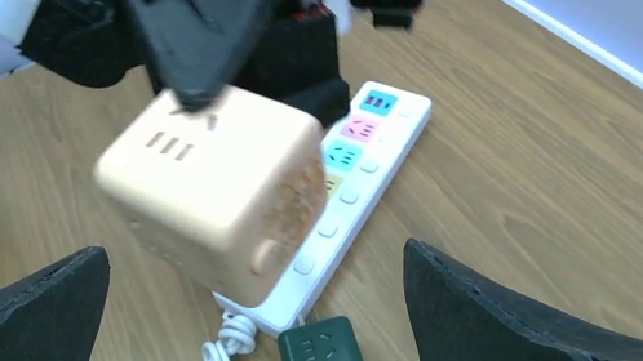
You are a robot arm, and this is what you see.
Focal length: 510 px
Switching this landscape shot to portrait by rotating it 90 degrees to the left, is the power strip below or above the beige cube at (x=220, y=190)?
above
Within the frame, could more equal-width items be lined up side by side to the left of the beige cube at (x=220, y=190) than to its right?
no
